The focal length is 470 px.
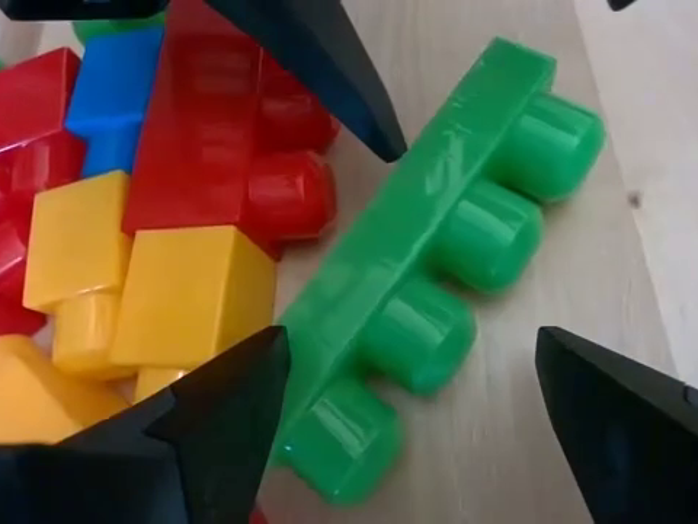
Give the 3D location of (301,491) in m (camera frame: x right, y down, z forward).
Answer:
(-0.012, 0.056, 0.116)

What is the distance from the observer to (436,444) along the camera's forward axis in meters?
0.11

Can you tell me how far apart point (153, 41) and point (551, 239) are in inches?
4.92

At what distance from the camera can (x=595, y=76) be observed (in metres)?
0.13

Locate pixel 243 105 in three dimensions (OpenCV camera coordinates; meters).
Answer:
(-0.027, -0.040, 0.123)

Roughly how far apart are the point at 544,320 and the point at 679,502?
56mm

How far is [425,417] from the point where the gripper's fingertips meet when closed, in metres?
0.02

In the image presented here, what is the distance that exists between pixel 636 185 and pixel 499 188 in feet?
0.12

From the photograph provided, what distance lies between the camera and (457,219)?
0.11 metres

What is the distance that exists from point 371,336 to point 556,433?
0.04 m

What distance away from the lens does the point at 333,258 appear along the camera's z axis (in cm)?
11.5

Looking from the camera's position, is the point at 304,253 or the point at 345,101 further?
the point at 304,253

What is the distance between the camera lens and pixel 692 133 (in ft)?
0.40

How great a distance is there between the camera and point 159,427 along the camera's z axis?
0.06 metres

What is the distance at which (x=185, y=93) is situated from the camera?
0.415 feet

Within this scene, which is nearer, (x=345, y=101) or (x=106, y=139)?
(x=345, y=101)

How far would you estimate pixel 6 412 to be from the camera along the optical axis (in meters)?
0.11

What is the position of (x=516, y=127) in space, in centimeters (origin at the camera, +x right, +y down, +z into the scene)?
(4.2, -3.4, 11.6)

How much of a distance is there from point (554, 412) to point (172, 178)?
10.4 cm

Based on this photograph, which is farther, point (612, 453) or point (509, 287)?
point (509, 287)

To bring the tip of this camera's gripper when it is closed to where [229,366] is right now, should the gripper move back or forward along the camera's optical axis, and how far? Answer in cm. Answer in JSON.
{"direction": "back", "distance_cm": 2.4}

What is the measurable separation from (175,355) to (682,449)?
9.3 cm

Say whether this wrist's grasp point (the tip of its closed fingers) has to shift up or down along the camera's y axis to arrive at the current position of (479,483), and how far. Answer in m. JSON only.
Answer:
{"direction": "down", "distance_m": 0.032}

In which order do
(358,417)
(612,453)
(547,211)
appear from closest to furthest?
(612,453) < (358,417) < (547,211)

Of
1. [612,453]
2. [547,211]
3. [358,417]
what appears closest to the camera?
[612,453]

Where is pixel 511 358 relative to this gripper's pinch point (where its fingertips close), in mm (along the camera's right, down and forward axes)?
(25, 5, 6)

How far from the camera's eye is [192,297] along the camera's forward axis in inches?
4.25
